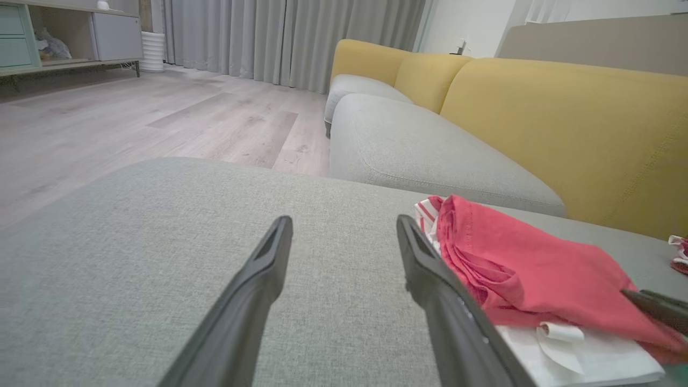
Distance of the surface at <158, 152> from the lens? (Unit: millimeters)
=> 1129
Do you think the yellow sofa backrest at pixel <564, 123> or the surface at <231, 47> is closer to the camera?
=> yellow sofa backrest at pixel <564, 123>
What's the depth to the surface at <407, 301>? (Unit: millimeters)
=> 202
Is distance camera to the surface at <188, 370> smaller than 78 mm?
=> Yes.
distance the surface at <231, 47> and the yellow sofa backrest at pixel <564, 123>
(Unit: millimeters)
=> 3511
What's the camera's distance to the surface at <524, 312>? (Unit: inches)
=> 7.1
